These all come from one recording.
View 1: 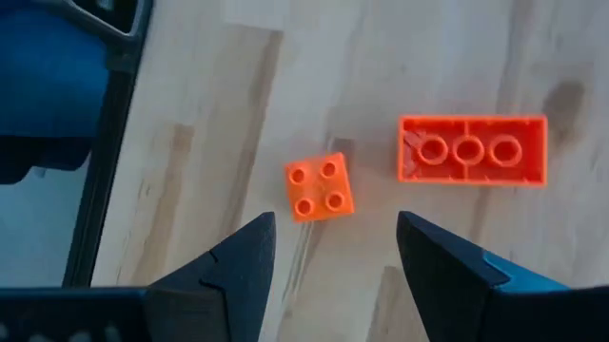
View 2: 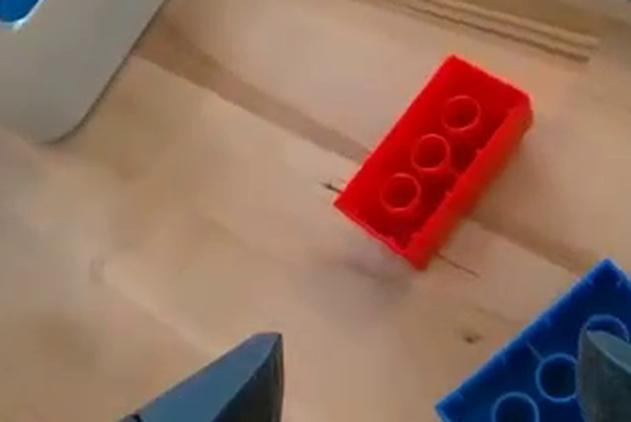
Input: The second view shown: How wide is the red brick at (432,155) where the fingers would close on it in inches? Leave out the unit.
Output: 1.4
